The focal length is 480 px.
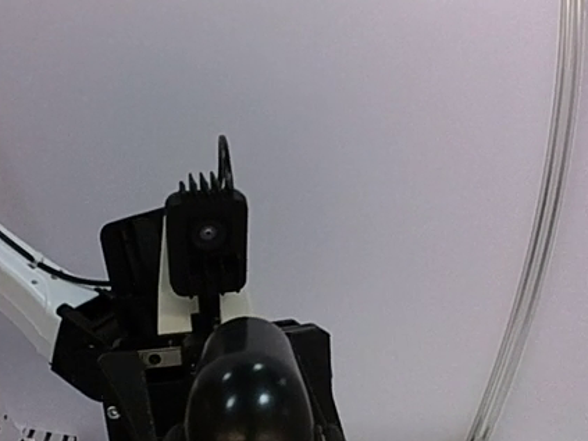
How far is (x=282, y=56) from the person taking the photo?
0.598m

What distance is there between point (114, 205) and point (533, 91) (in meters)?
0.663

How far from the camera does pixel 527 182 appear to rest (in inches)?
28.46

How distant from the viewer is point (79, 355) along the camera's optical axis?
0.993 ft

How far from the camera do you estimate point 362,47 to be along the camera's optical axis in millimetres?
617

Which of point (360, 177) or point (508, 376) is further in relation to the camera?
point (508, 376)

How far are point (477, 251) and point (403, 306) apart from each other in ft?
0.493

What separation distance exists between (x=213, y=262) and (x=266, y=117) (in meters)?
0.434

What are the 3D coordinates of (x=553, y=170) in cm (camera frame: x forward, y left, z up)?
(70.9, -43.5, 7.9)

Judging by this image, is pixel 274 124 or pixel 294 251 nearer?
pixel 274 124

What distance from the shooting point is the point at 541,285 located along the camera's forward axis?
739 mm

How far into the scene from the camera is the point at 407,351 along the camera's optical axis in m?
0.744

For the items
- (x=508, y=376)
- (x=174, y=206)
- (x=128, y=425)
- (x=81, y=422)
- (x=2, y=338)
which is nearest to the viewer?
(x=128, y=425)

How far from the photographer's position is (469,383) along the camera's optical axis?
0.791 metres

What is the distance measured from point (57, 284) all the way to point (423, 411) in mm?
673

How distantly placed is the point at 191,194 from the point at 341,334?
1.833ft

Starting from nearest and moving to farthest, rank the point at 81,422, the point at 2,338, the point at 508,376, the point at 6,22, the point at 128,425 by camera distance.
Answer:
the point at 128,425 → the point at 6,22 → the point at 2,338 → the point at 81,422 → the point at 508,376

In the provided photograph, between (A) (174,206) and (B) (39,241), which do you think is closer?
(A) (174,206)

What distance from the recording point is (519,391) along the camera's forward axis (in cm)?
75.0

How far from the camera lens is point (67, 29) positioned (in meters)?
0.531

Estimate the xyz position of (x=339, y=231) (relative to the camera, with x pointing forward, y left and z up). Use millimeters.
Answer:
(670, -65, -16)

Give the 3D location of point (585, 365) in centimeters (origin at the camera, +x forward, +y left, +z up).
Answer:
(60.8, -44.6, -22.0)

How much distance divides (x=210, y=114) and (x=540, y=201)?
552mm
